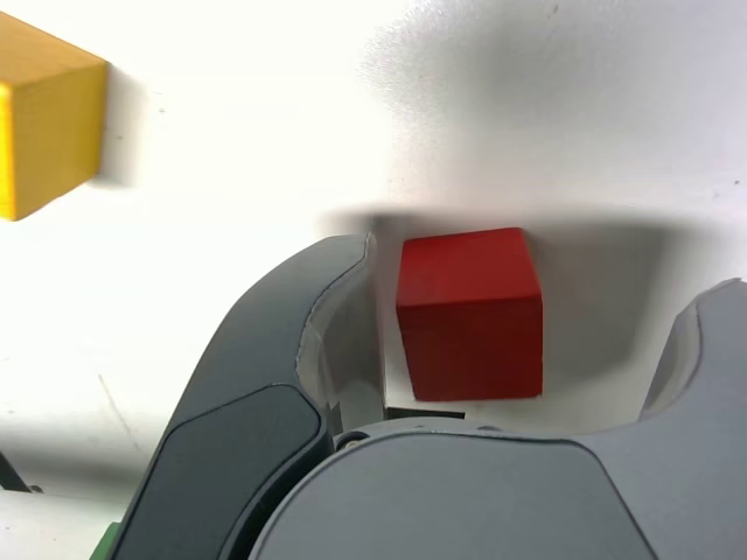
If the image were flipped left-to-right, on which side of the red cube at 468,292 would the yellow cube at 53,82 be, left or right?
right
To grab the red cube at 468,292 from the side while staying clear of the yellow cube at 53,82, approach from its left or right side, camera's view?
right
